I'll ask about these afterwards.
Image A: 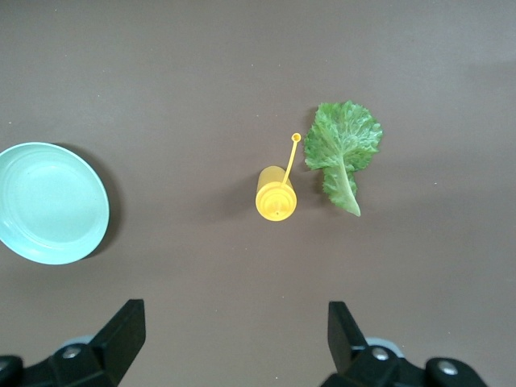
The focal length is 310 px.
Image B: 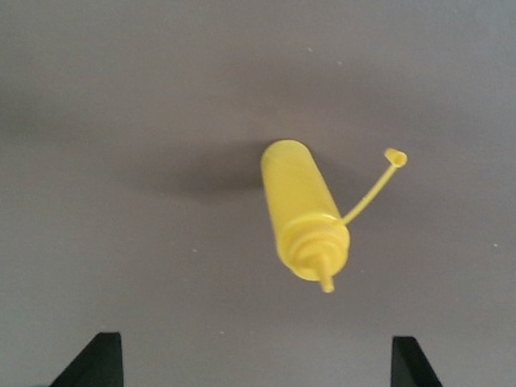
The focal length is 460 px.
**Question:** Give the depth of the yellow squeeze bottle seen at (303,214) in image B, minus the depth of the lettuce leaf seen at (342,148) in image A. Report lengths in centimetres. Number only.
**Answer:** -16.5

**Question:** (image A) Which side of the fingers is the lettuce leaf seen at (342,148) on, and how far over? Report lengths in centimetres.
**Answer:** right 13.8

